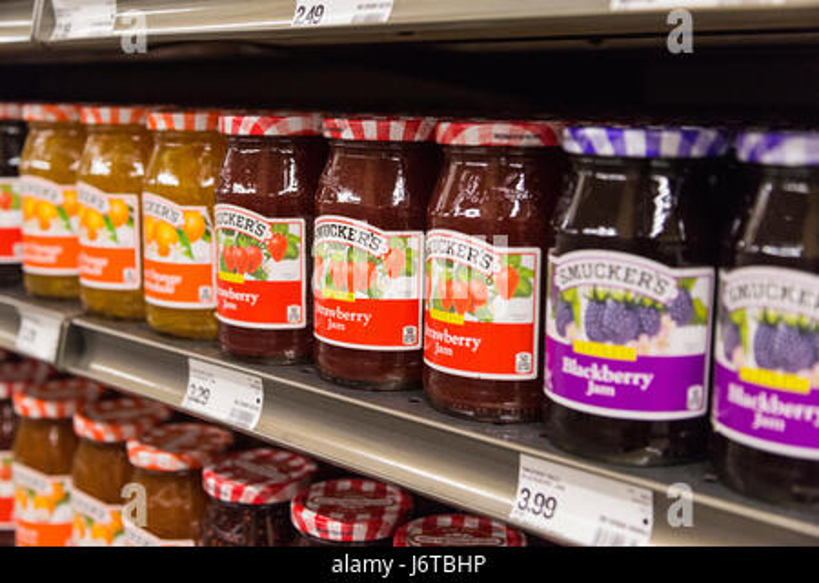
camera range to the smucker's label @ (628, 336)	56.9 centimetres
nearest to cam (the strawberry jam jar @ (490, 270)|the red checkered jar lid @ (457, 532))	the strawberry jam jar
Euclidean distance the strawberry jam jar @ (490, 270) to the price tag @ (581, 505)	11.2 centimetres
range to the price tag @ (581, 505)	58.8 centimetres
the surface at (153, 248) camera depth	79.0 centimetres
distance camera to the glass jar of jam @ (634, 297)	56.8 centimetres
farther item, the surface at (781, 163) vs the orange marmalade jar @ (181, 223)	the orange marmalade jar @ (181, 223)
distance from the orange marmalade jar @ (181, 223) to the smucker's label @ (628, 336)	30.3 centimetres
